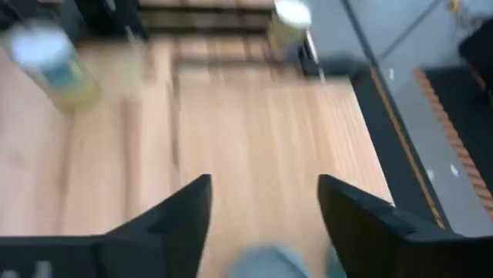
jaw tip to the can at (40,47) distance - 35 cm
